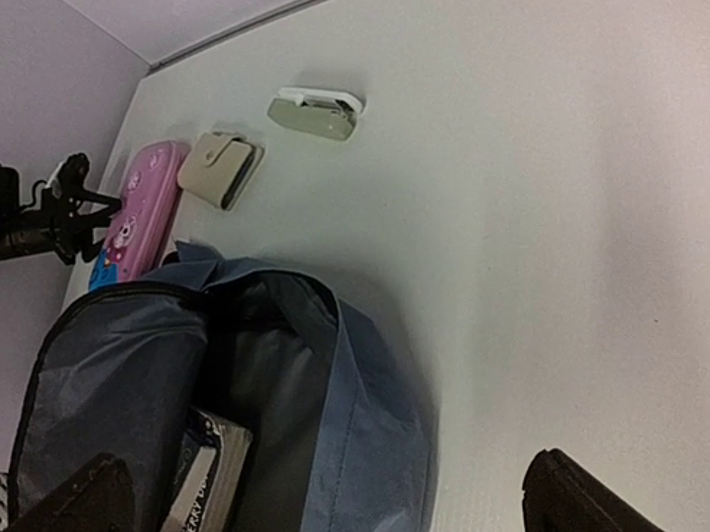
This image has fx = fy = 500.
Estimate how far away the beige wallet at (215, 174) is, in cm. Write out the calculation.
Physical size ≈ 7.8 cm
Opposite edges: (203, 199), (234, 136)
Size in pixels = √((234 − 203)² + (199 − 136)²) = 70 px
Distance from the camera = focal length × physical size ÷ size in pixels = 500 × 7.8 ÷ 70 = 55.7 cm
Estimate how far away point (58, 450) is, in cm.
34.1
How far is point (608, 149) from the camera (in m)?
0.32
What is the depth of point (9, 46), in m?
0.63
